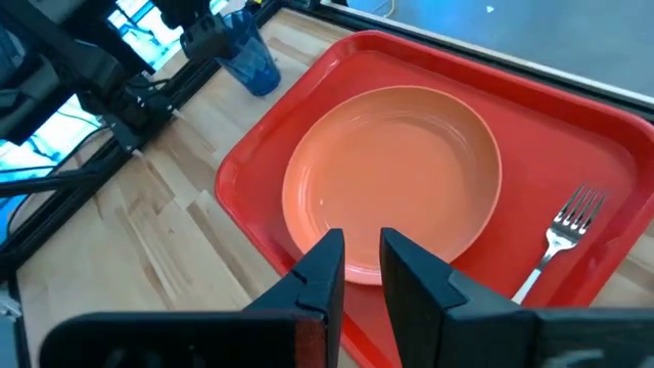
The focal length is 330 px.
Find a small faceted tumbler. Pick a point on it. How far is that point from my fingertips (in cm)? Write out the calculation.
Where the fingertips would meet: at (365, 241), depth ≈ 10.9 cm
Small faceted tumbler: at (250, 65), depth ≈ 53.0 cm
Forward = object depth - fingertip depth = 53.0 - 10.9 = 42.1 cm
Right of the fingertips ≈ -14.2 cm
Down from the fingertips ≈ -21.0 cm
Distance = √(forward² + right² + down²) = √(42.1² + (-14.2)² + (-21.0)²) = 49.1 cm
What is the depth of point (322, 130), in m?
0.45
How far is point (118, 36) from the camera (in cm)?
80.2
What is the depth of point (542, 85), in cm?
37.6
